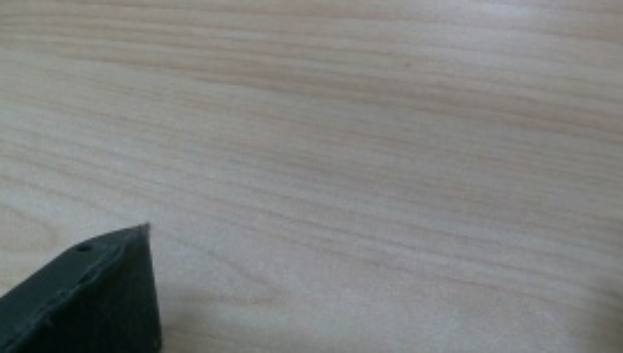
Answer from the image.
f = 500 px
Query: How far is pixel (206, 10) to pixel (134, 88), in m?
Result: 0.031m
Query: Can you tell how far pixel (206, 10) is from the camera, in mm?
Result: 144mm
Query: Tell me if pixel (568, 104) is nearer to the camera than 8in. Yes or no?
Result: yes
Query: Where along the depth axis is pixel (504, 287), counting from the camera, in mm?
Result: 96mm
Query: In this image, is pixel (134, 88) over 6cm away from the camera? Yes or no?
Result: yes
